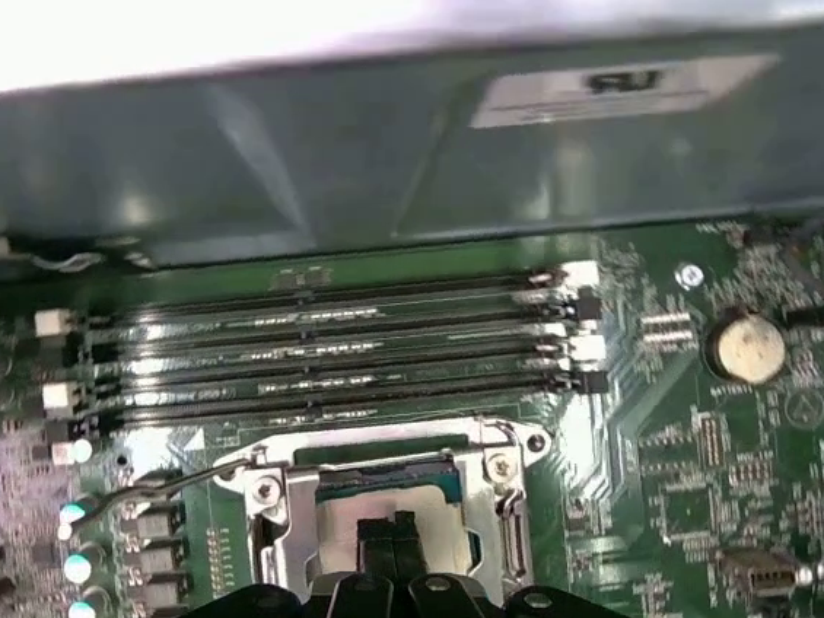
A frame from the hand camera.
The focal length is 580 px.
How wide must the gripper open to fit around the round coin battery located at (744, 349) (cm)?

2.2 cm or so.

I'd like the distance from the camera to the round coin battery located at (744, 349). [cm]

I'd estimate 17.1 cm.

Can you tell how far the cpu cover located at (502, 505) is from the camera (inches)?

Approximately 6.7 in.

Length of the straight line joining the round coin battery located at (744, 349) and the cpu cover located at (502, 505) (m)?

Around 0.086 m, point to point.

